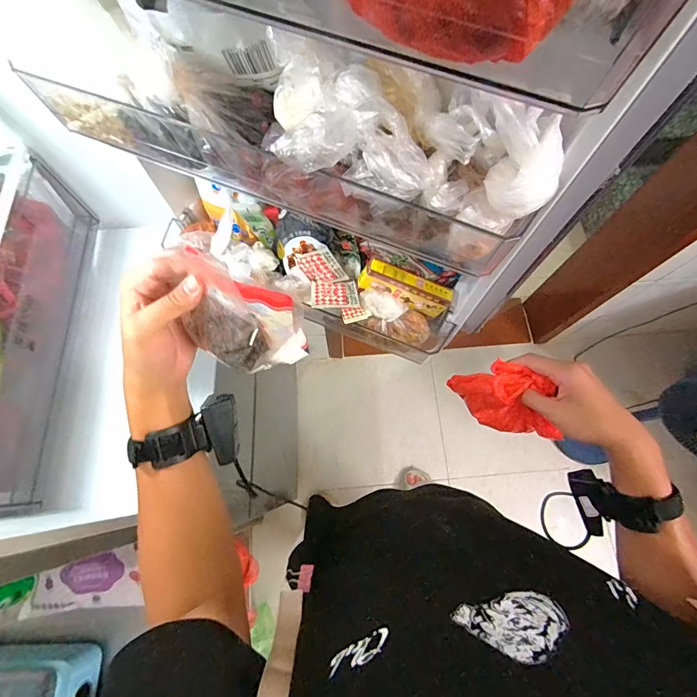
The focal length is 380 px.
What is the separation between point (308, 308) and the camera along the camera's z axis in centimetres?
52.1

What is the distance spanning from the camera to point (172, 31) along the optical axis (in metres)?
0.25

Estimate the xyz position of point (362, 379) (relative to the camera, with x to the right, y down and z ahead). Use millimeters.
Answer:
(68, 144, 1825)

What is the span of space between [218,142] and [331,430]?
1.57 metres

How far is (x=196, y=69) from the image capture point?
0.27 meters

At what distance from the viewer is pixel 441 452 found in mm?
1751

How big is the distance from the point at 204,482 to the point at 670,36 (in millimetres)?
476

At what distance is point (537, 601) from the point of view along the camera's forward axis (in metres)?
0.28

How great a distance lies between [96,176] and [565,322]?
2.18 meters

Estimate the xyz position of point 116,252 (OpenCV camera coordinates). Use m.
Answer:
(-0.431, -0.178, 0.712)

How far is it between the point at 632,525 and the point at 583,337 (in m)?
1.85

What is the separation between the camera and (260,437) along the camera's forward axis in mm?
1662

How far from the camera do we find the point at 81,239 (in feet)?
2.14

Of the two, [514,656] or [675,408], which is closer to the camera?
[514,656]

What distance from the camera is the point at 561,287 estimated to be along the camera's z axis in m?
1.99

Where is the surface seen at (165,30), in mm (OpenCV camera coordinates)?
(-122, -212, 250)

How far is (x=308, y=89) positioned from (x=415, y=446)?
5.418 feet

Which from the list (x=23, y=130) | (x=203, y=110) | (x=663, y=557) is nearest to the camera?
(x=203, y=110)

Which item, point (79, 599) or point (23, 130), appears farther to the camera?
point (79, 599)

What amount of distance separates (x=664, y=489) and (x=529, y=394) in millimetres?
158

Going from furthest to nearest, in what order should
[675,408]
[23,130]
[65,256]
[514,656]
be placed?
[675,408] → [65,256] → [23,130] → [514,656]

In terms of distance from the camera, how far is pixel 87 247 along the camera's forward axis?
2.185 ft

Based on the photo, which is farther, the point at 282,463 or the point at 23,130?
the point at 282,463
